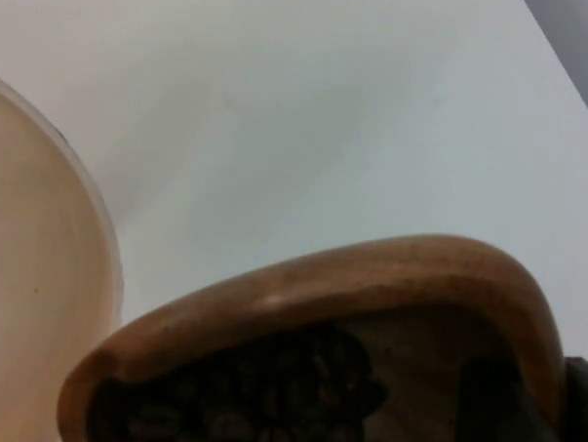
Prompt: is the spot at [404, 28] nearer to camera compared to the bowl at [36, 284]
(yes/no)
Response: No.

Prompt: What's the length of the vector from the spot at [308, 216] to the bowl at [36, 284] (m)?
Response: Approx. 0.162m.

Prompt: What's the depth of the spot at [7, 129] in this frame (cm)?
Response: Approx. 30.9cm.

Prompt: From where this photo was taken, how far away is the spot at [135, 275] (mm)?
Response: Approx. 338mm.

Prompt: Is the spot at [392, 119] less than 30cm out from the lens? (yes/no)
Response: No.

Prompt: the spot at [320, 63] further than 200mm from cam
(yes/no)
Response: Yes.

